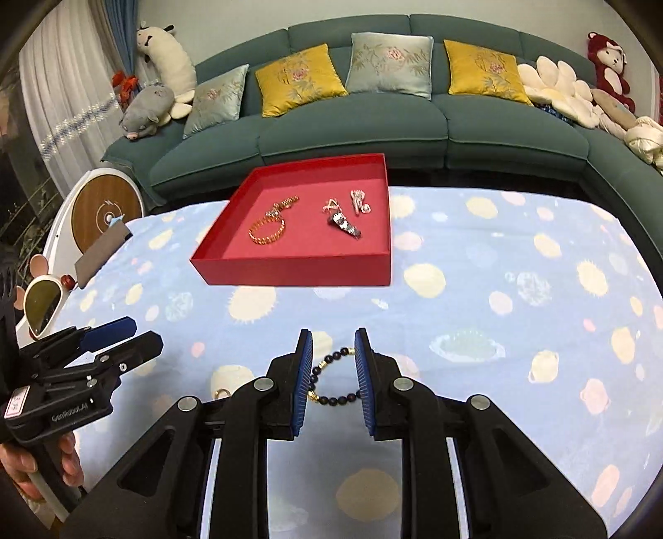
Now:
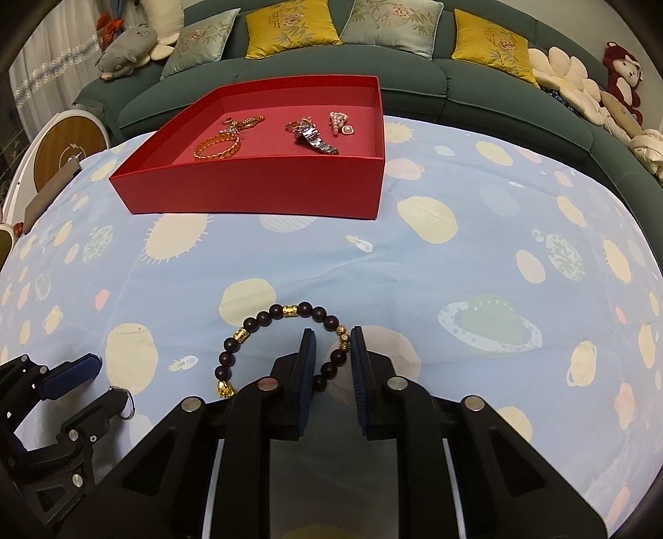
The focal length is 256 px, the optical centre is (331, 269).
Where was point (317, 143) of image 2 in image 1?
[345, 226]
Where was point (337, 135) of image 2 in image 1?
[358, 214]
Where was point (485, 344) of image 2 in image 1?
[461, 359]
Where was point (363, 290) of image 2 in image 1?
[384, 333]
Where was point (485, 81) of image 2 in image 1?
[481, 115]
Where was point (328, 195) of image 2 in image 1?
[358, 275]
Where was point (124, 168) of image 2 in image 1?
[200, 253]
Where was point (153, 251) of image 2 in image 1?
[237, 314]
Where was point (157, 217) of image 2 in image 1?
[233, 288]
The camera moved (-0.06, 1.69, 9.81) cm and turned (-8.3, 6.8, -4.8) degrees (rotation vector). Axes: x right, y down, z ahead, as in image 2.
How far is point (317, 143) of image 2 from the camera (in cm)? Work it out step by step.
Same point in image 1: (345, 226)
Lens distortion: too large to triangulate
Estimated depth ≈ 22.6 cm
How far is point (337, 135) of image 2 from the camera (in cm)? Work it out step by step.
Same point in image 1: (358, 214)
Lens distortion: too large to triangulate
Estimated depth ≈ 25.0 cm
